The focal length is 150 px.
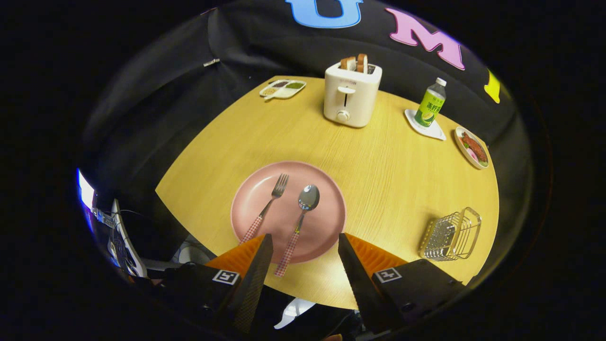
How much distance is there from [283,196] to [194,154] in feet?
1.151

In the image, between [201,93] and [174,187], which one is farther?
[201,93]

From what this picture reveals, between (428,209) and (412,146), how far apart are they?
0.648 ft

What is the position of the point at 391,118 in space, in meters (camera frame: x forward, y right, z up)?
(0.403, 0.267, 0.209)

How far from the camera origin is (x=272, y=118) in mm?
443

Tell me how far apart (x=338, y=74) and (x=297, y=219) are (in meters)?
0.362

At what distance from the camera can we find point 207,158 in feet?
1.233

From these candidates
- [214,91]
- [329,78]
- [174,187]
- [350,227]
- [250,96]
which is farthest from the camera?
[214,91]

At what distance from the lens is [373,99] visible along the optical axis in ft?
1.013

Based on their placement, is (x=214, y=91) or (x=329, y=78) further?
(x=214, y=91)

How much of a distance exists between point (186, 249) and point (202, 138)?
3.603 feet

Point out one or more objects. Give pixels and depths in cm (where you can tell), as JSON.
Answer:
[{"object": "green bottle", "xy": [431, 103]}, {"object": "divided snack tray", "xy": [283, 88], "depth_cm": 54.0}, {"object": "fork", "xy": [269, 207], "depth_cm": 27.9}, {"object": "wire cutlery holder", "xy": [451, 235]}, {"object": "spoon", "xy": [303, 213], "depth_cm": 26.6}, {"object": "white toaster", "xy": [352, 95], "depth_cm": 30.0}]

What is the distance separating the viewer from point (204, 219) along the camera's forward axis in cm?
27.5

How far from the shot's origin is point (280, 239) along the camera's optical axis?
0.245 meters

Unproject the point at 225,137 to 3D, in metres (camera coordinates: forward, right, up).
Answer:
(0.417, -0.251, 0.138)

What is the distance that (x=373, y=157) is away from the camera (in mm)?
326

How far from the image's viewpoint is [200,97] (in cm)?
61.9

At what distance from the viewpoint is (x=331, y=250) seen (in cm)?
22.8
